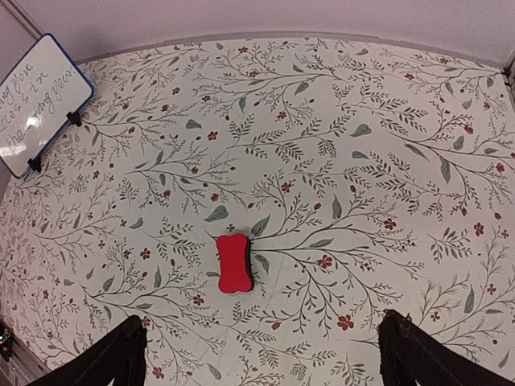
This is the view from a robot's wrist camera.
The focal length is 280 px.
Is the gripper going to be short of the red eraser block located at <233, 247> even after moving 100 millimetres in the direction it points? Yes.
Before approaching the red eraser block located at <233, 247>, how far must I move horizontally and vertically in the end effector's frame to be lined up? Left by 30 millimetres, then down by 106 millimetres.
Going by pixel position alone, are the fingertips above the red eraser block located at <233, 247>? No.
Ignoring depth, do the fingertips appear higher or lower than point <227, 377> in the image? Higher.
